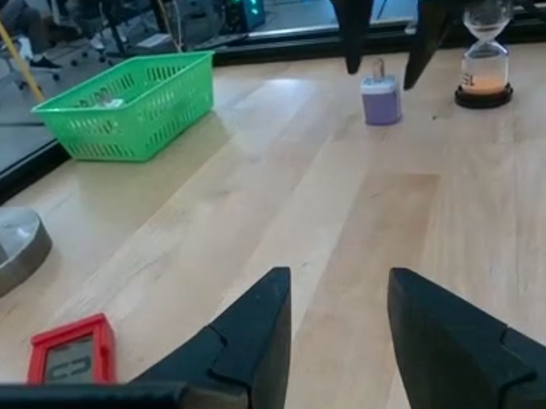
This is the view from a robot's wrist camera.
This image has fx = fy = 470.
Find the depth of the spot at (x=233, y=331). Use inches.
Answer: Approx. 2.9 in.
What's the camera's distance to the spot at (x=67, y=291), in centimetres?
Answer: Approx. 28.1 cm.
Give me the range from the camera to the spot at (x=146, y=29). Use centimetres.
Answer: Approx. 418.0 cm.
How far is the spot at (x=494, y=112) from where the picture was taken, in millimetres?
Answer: Approx. 364 mm.
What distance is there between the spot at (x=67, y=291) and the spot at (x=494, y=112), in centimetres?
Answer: Approx. 33.0 cm.
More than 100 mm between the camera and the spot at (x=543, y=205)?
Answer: Yes.
